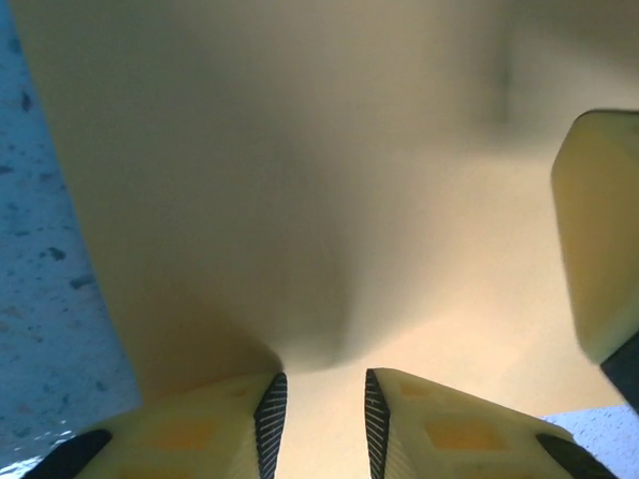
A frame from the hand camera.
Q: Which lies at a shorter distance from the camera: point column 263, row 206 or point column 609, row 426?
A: point column 263, row 206
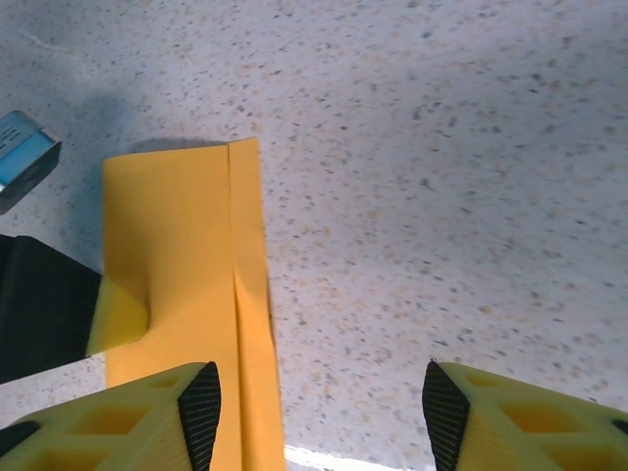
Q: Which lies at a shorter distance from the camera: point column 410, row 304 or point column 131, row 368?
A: point column 410, row 304
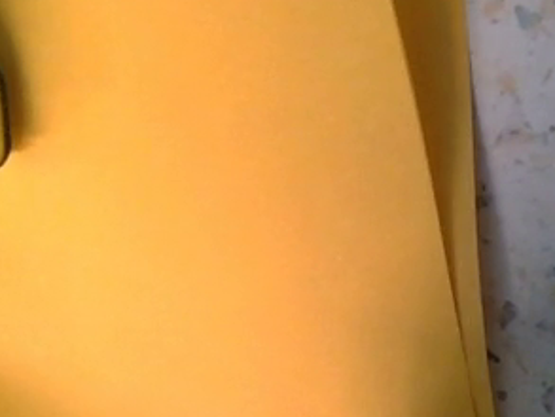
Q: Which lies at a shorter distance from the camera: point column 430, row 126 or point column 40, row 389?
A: point column 430, row 126
